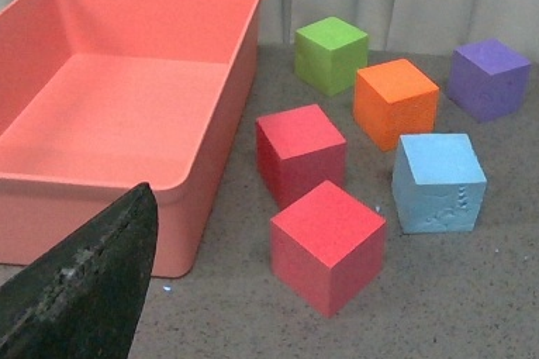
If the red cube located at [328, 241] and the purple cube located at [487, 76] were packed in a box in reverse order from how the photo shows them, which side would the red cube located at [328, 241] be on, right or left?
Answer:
Right
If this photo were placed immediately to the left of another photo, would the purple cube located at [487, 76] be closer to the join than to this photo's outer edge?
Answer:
Yes
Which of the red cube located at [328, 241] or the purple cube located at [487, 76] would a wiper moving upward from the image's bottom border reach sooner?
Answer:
The red cube
